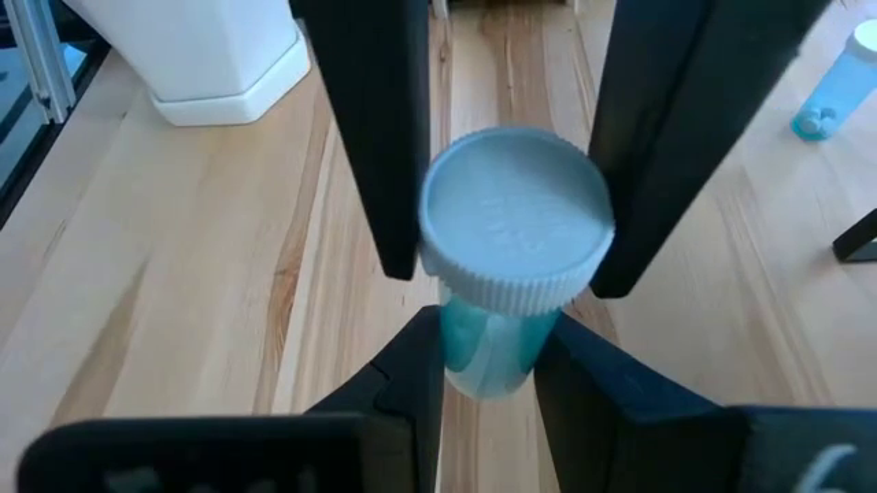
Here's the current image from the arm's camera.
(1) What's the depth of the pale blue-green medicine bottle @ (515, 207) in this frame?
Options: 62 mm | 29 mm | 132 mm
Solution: 62 mm
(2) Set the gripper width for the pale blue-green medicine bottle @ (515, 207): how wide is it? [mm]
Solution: 25 mm
